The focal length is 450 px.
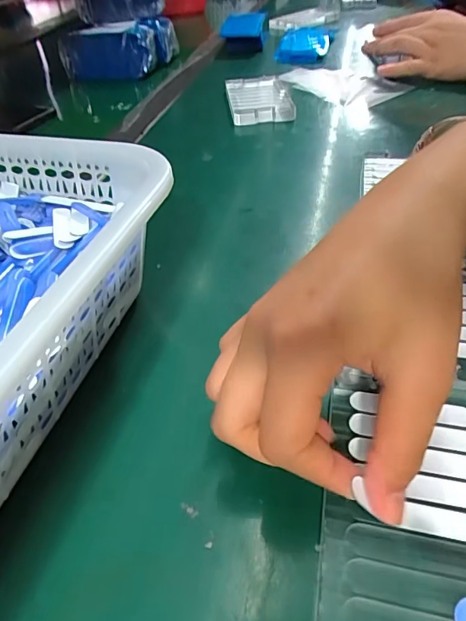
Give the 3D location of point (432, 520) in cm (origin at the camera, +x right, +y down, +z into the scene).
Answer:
(7.4, 7.8, 17.1)

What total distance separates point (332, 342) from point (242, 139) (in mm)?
372

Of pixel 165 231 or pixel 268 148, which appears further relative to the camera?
pixel 268 148

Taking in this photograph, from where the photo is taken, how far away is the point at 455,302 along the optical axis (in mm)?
160

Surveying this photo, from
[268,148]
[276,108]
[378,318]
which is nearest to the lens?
[378,318]

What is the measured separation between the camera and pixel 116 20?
26.27 inches

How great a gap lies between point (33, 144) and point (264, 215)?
171 mm

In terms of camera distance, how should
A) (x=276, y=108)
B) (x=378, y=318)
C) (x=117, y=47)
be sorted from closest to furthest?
(x=378, y=318)
(x=276, y=108)
(x=117, y=47)

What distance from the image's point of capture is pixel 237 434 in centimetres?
17.2

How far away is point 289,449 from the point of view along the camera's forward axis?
0.504ft

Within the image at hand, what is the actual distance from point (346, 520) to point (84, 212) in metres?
0.207

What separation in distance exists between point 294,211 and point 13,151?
0.203 m

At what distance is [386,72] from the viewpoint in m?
0.520

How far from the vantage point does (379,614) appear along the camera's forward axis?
5.96 inches

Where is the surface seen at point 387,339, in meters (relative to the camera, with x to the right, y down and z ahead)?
(0.052, 0.010, 0.151)

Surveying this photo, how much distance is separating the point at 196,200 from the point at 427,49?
0.367 metres

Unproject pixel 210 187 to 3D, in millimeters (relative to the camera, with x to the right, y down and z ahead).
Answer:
(-19, -107, 382)

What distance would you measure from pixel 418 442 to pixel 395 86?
1.650ft

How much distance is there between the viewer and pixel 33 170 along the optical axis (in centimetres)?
28.1

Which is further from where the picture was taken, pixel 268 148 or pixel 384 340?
pixel 268 148

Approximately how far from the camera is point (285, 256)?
1.036 feet

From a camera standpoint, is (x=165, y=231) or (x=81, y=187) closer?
(x=81, y=187)

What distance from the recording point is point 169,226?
0.331 meters
